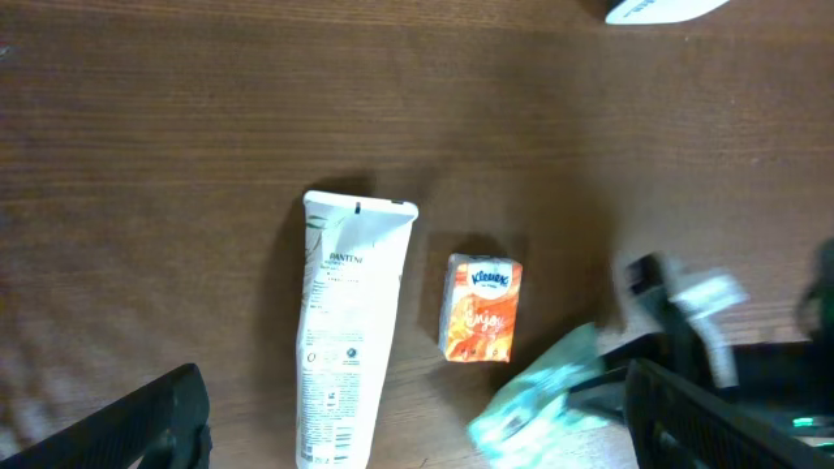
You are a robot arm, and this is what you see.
From what you can see, is the small orange carton at pixel <482, 278> narrow enough to fit between fingers opened to 100 mm? Reply YES or NO.
YES
For the white tube at pixel <357, 226> to reach the location of the small orange carton at pixel <482, 278>, what distances along the camera's left/right, up/down and forward/back are needed? Use millimetres. Positive means right and up and forward.
[84, -36, 30]
